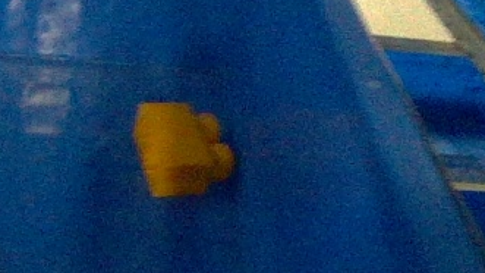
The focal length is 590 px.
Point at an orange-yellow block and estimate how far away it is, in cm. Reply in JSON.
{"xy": [183, 153], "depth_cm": 39.8}
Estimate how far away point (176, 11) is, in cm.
46.6
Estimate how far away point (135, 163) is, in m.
0.425
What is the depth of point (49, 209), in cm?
39.2
